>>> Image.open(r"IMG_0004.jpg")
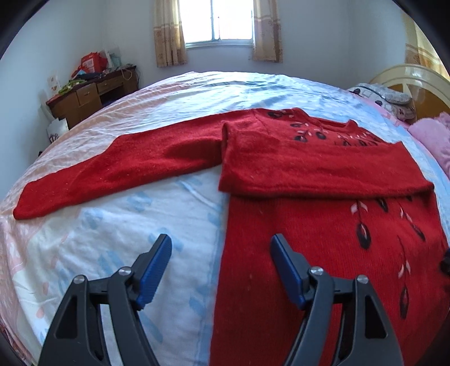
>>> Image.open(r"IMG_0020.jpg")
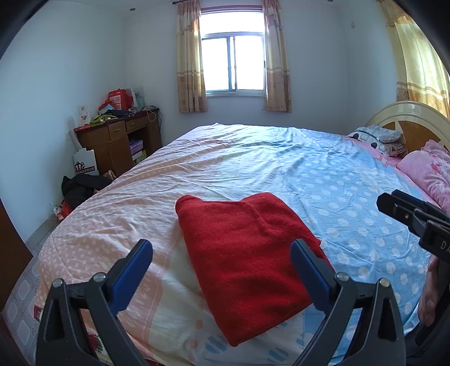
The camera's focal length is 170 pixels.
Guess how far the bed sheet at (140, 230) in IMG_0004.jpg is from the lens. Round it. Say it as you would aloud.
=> thirteen centimetres
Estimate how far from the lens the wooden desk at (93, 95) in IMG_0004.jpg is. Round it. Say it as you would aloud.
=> one hundred eleven centimetres
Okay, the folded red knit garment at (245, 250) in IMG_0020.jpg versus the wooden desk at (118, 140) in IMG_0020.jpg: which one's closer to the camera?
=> the folded red knit garment
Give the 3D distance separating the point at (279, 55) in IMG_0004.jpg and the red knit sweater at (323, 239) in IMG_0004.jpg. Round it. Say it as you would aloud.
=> two hundred five centimetres
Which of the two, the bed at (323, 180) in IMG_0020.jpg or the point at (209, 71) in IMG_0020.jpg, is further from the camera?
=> the point at (209, 71) in IMG_0020.jpg
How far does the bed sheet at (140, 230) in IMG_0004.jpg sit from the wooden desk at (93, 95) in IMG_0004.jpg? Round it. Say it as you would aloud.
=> one hundred seventy-eight centimetres
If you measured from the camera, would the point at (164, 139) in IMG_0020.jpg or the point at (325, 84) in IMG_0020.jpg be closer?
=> the point at (325, 84) in IMG_0020.jpg
